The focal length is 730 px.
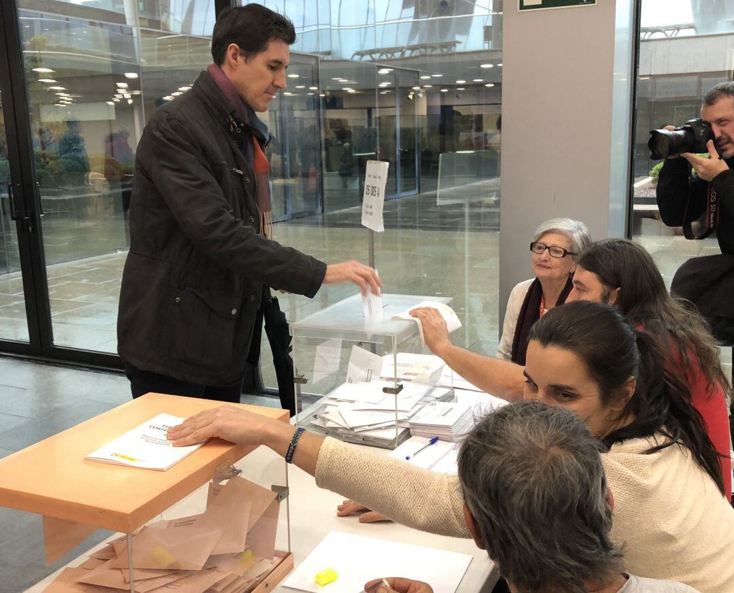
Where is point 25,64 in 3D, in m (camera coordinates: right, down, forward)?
(-2.23, -1.51, 4.79)

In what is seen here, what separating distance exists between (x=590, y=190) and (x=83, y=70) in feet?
11.0

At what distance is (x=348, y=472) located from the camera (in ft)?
4.16

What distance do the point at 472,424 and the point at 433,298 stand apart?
432 millimetres

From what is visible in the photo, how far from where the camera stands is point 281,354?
284 centimetres

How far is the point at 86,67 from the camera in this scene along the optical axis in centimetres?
464

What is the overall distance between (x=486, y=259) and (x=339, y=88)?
121cm

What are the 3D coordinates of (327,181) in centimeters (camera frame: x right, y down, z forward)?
(-22, -65, 412)

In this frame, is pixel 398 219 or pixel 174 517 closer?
pixel 174 517

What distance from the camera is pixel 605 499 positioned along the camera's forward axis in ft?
3.03

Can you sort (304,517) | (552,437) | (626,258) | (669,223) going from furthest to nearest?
(669,223) → (626,258) → (304,517) → (552,437)

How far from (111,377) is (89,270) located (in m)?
0.81

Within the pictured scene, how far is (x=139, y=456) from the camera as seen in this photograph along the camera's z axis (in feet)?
3.78

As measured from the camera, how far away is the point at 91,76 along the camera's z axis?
464 centimetres

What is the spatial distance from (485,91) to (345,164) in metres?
0.92

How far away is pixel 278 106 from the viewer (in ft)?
13.2

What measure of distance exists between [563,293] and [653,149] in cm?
60

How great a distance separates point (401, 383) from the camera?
6.56 feet

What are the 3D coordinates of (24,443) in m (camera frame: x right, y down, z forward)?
(-1.69, 0.72, 3.62)

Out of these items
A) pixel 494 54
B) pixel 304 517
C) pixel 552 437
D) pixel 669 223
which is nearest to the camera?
pixel 552 437

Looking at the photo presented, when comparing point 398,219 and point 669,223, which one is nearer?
point 669,223

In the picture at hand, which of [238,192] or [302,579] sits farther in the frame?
[238,192]

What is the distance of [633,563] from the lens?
1.21 m
